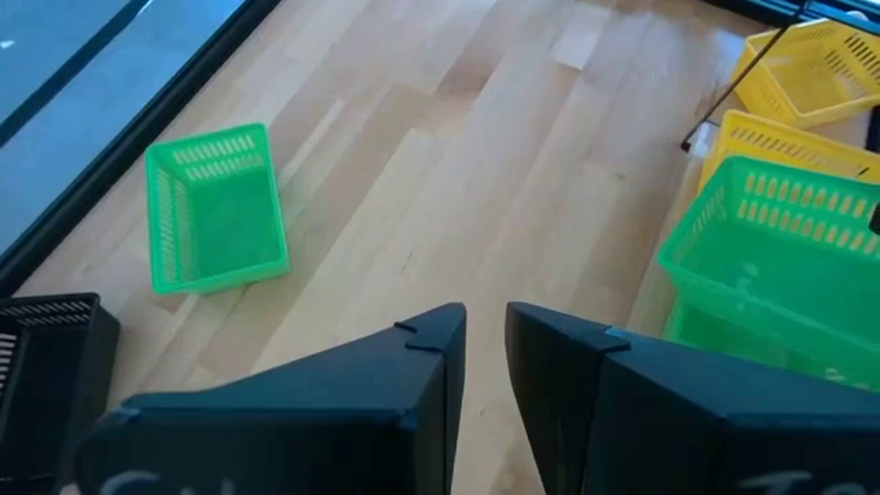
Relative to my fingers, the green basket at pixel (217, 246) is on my left.
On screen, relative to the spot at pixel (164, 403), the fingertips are higher.
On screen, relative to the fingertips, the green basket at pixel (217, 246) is higher.
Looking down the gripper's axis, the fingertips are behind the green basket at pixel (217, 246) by 313 millimeters.
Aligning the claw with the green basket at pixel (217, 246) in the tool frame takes 233 millimeters to the left and 89 millimeters down.
